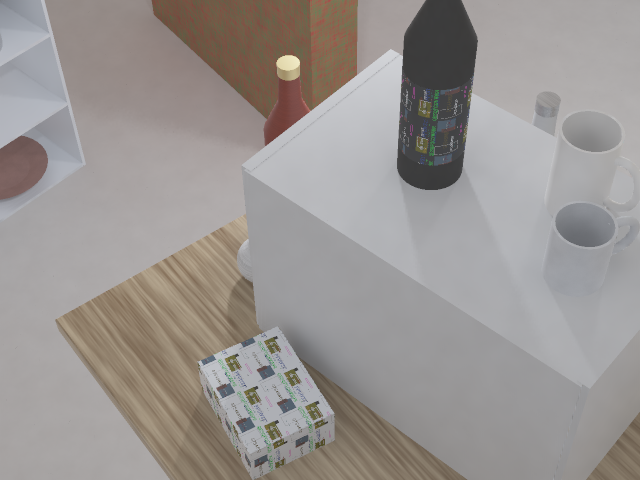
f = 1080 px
**Compute the depth of point (x=386, y=386) in camera coordinates. Report lengths in m. Number only.**
1.33

**distance from camera to the box at (x=266, y=402)? Report lengths in m. Number only.**
1.33

**In this picture, how far from the camera is point (x=399, y=77)? Report lengths in m. Number only.**
1.36

**In this picture, how far from the camera is point (x=308, y=459)? Report lengths in m. Number only.**
1.35

**Tell me by how much point (x=271, y=99) is farther from the camera than point (x=303, y=339). Report lengths in m. Number only.**
1.62

**So how far away from us is point (x=633, y=296) in this picture? Report lengths in m. Number only.**
1.12

